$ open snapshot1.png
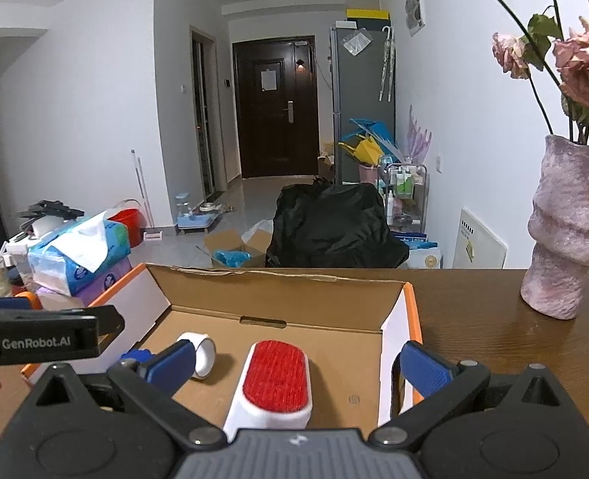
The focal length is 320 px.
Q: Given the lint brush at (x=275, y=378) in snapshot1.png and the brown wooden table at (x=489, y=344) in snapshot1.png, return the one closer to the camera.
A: The closer one is the lint brush.
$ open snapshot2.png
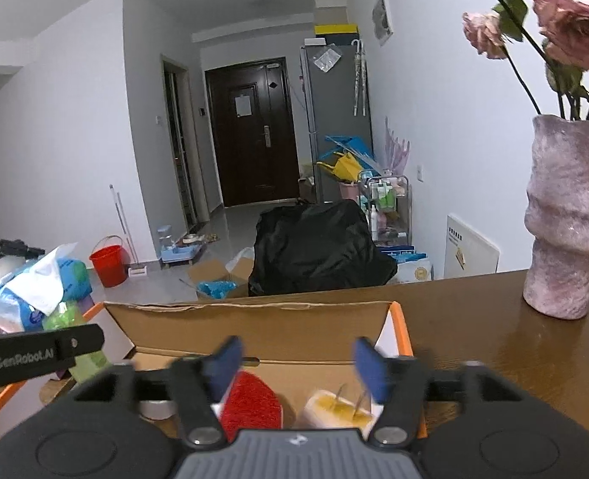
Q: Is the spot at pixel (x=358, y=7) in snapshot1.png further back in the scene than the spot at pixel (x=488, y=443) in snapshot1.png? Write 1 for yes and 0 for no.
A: 1
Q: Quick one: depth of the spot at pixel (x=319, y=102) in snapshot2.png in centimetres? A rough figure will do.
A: Close to 260 cm.
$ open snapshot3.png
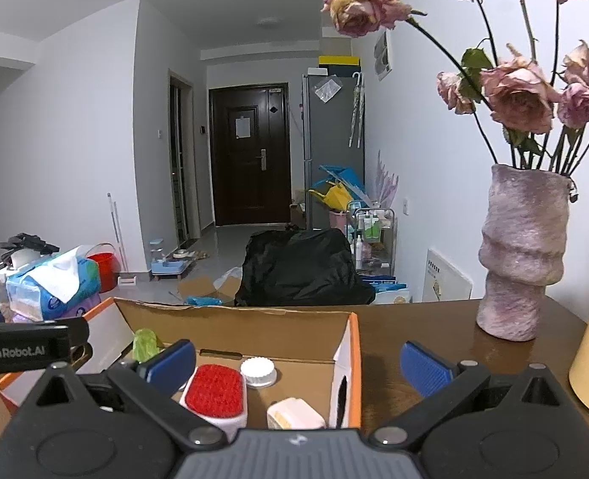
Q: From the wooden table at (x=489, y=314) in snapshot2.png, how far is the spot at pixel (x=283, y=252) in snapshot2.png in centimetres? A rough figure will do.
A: ~108 cm
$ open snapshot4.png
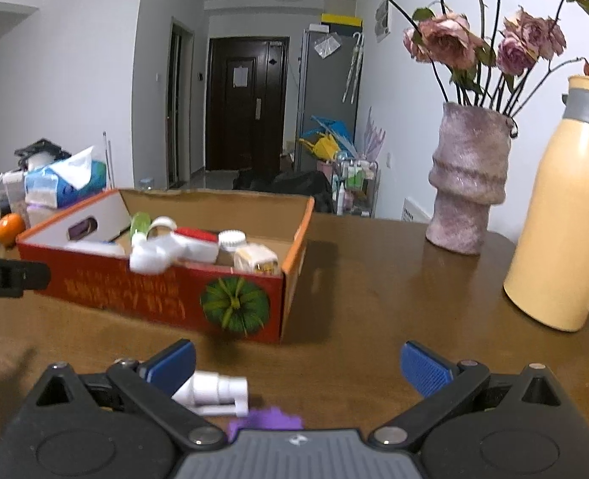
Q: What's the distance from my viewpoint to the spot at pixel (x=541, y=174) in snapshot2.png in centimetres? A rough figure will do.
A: Estimated at 28 cm.
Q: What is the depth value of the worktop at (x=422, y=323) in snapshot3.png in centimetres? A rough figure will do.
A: Looks like 43 cm.
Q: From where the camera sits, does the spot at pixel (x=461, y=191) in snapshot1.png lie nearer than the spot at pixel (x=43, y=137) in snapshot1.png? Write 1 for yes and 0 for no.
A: 1
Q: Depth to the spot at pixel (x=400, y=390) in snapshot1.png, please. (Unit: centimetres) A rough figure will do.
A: 22 cm or so.
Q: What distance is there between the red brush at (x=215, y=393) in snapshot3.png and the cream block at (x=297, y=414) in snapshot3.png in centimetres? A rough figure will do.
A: ~7 cm
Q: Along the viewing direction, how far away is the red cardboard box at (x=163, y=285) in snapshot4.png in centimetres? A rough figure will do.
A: Its depth is about 25 cm.
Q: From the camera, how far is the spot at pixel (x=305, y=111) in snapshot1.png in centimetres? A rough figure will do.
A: It's about 426 cm away.
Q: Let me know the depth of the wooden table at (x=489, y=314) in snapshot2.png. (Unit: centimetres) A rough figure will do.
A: 33 cm from the camera.
